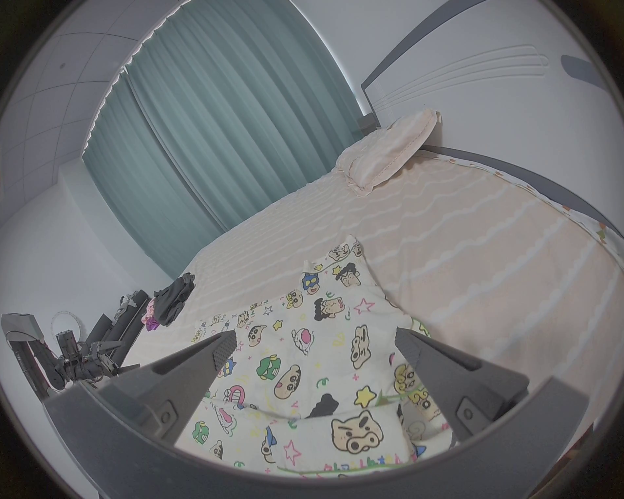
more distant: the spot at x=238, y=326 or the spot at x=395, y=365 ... the spot at x=238, y=326
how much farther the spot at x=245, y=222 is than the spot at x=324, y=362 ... 43.7 inches
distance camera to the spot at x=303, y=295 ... 12.9 inches
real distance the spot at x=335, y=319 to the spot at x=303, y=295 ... 3.7 inches
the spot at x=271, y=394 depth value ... 7.7 inches
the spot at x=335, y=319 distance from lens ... 10.0 inches
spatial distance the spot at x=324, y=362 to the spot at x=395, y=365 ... 3.9 inches
